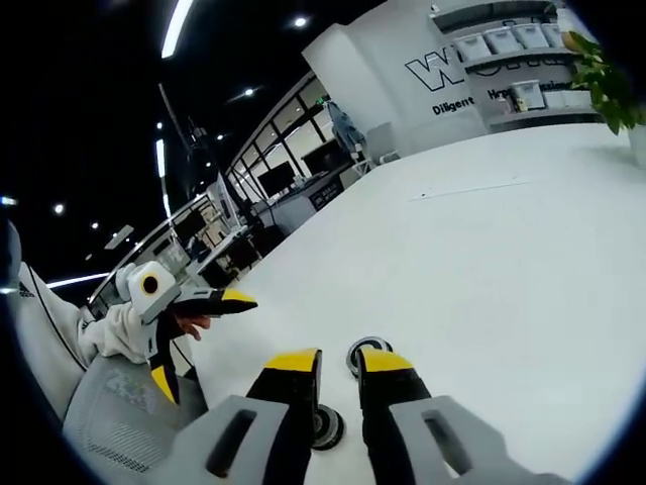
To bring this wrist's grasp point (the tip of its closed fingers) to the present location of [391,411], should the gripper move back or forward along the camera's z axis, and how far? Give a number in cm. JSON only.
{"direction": "back", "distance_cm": 7.3}

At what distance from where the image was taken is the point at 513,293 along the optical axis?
15.0 cm

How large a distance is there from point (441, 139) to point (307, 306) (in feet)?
3.51

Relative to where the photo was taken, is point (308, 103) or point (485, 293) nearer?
point (485, 293)

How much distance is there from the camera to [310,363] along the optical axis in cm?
8.1

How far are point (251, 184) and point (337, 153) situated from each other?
10.506ft

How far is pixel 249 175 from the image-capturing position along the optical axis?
4.99m

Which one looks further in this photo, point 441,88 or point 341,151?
point 341,151

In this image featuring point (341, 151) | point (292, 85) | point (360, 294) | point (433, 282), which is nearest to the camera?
point (433, 282)

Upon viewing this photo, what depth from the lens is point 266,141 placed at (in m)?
4.23

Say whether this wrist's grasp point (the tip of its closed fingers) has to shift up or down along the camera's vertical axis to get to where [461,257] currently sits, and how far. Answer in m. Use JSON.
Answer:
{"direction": "up", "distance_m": 0.050}

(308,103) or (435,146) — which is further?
(308,103)

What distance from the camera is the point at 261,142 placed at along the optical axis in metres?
4.30

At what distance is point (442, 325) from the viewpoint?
0.577ft

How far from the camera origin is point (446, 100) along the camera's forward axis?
1679mm

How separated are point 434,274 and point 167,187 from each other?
493.2 cm

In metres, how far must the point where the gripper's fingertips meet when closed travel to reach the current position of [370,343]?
0.07

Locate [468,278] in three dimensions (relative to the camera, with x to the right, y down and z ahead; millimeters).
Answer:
(151, 34, 203)

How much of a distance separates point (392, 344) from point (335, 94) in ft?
8.99

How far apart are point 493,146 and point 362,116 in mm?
2001

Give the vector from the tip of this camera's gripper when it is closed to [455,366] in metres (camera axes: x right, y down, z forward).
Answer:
(0.096, 0.035, 0.009)

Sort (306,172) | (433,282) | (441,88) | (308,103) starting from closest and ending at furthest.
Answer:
(433,282), (441,88), (308,103), (306,172)

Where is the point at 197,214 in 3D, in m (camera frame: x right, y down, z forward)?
(-2.414, -0.593, 3.203)

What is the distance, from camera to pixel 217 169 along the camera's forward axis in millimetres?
724

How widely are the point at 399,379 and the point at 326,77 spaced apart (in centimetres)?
287.3

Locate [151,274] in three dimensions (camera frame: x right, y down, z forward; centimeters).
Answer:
(-23.3, 3.3, 19.9)

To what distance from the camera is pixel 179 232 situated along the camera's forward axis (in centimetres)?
303.8
